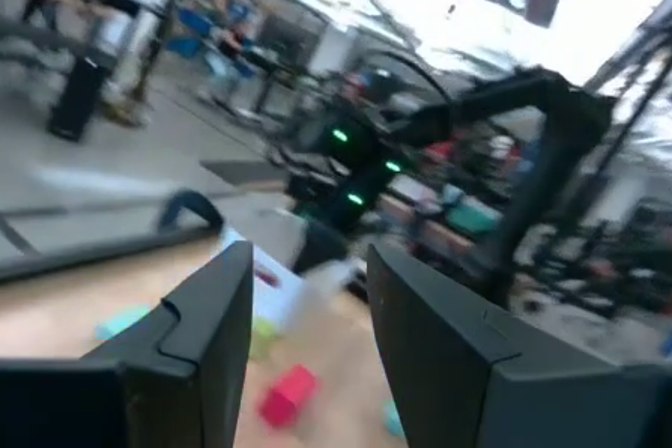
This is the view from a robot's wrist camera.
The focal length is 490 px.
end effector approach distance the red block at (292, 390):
9.6 inches
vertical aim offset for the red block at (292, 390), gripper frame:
10.4 inches down
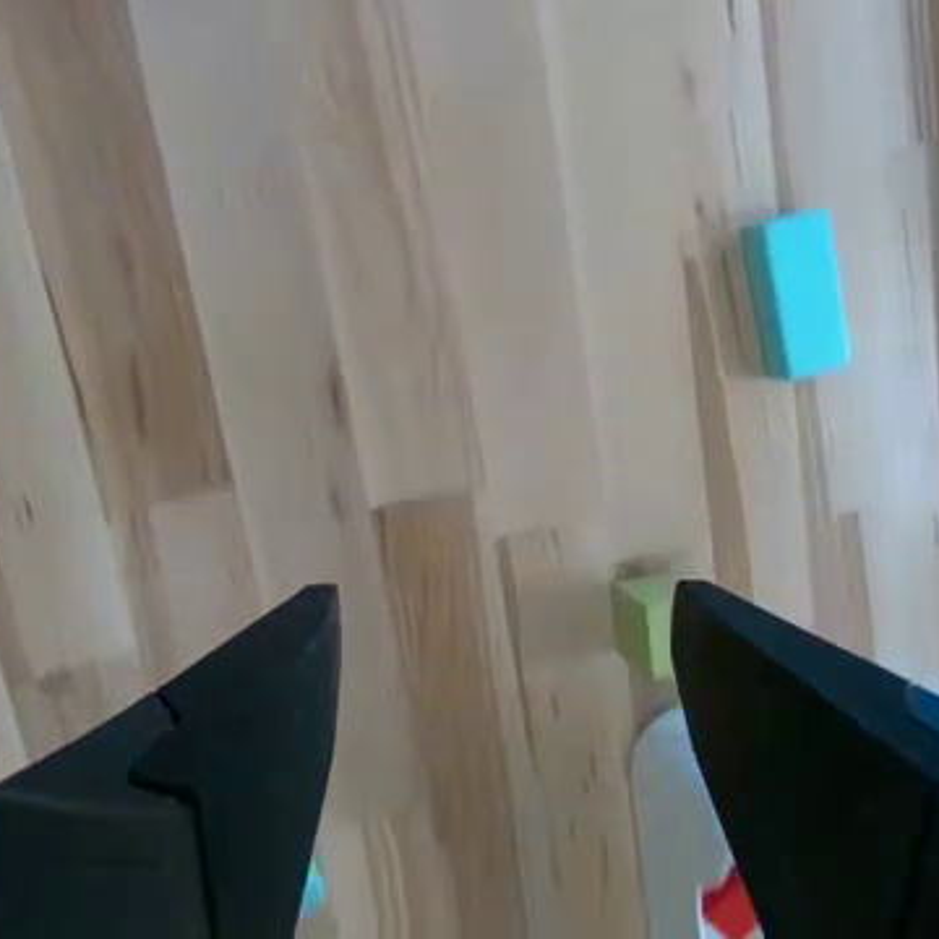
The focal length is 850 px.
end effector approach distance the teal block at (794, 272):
9.3 inches
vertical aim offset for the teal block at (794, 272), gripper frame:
0.5 inches up
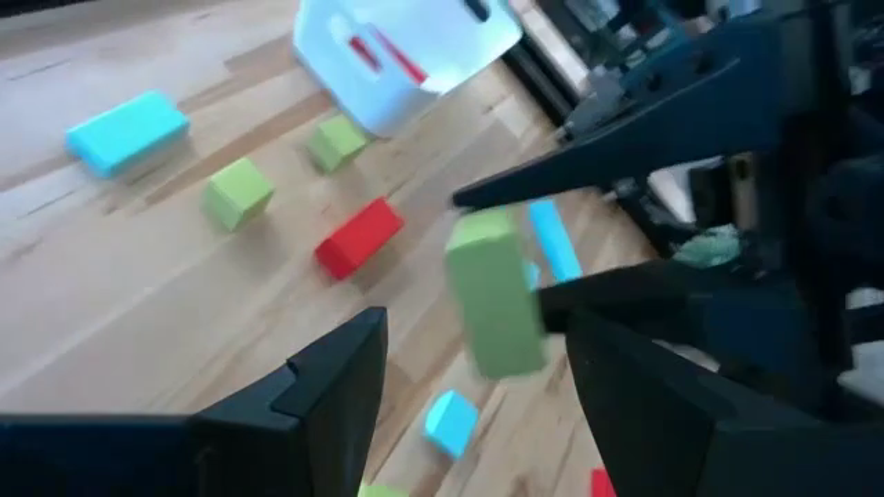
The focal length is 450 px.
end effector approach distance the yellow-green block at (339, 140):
9.8 inches
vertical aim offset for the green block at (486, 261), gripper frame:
0.7 inches up
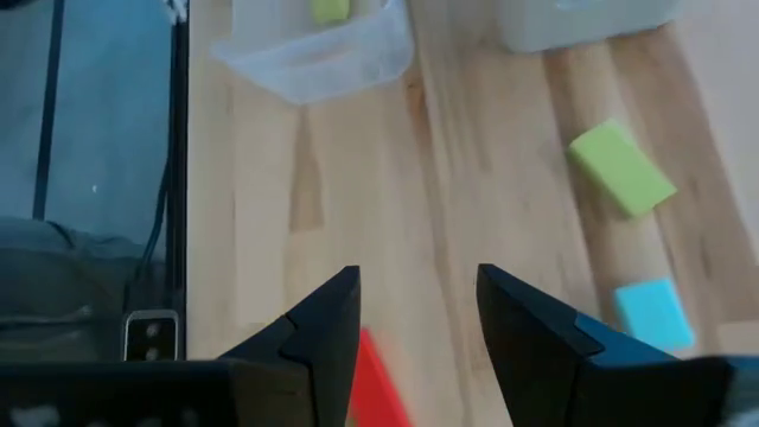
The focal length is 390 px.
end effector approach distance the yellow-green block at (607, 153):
5.9 inches
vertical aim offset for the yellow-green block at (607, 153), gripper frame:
0.2 inches up
